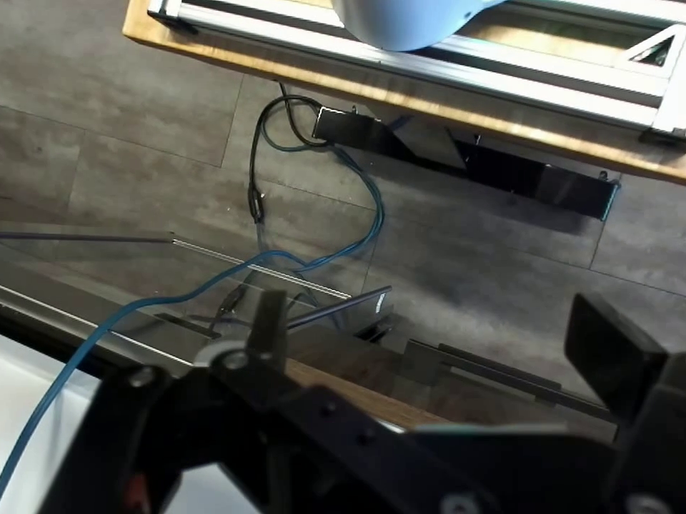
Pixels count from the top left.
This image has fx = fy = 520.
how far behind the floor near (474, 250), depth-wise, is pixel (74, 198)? ~33.6 centimetres.
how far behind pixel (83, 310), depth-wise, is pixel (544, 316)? ~59.6 centimetres.
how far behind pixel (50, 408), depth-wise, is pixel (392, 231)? ~80.0 centimetres.
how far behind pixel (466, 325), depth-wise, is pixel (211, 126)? ~18.1 centimetres.
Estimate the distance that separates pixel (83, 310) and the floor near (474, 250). ~86.1 centimetres.
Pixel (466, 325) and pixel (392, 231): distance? ~27.4 centimetres.
